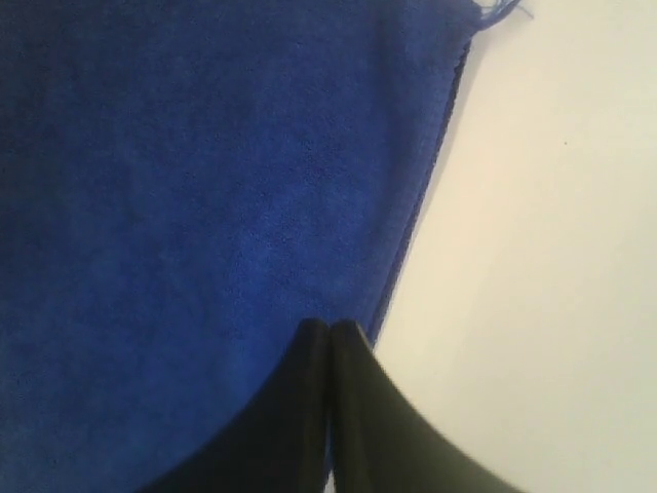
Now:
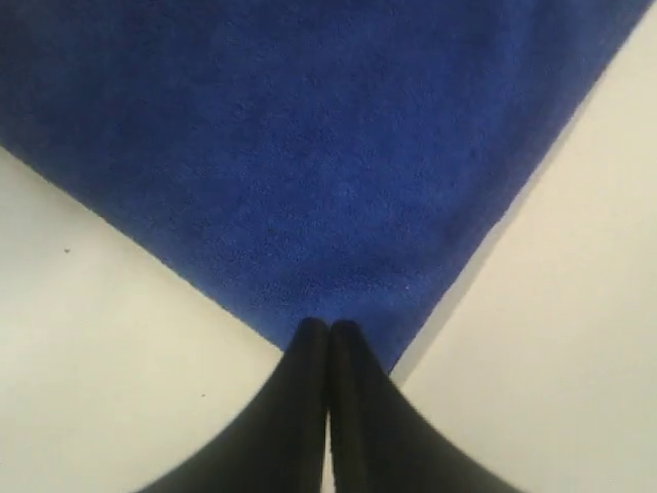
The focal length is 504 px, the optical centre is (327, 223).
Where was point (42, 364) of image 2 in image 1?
out of view
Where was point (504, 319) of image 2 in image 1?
out of view
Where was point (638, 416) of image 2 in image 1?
out of view
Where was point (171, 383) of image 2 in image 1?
out of view
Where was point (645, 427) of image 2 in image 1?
out of view
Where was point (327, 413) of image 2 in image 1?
on the gripper
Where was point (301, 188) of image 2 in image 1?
out of view
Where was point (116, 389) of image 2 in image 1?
out of view
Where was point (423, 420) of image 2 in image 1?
on the gripper
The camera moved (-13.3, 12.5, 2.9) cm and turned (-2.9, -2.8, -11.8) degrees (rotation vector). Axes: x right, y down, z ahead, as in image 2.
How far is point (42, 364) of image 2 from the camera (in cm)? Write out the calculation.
Match in image 1: out of view, so can't triangulate
Estimated depth ≈ 20.2 cm
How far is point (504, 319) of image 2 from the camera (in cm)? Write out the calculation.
Match in image 1: out of view, so can't triangulate
Estimated depth ≈ 18.5 cm
